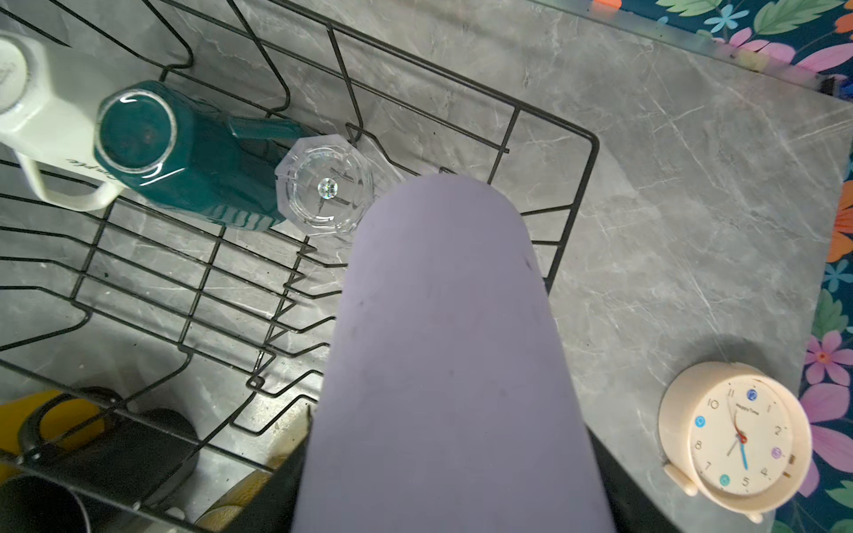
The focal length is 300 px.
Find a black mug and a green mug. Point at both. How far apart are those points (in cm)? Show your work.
Black mug: pixel (120, 467), depth ~ 23.7 cm
Green mug: pixel (197, 158), depth ~ 17.6 cm
Difference in the image plane ~ 23.8 cm
Depth difference = 23.7 - 17.6 = 6.1 cm
Distance = sqrt(difference in the image plane**2 + depth difference**2) = sqrt(23.8**2 + 6.1**2) = 24.6 cm
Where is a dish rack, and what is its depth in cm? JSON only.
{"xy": [291, 296], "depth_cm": 30.6}
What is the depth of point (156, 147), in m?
0.170
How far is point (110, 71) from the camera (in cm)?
30.7
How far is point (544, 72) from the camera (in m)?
0.324
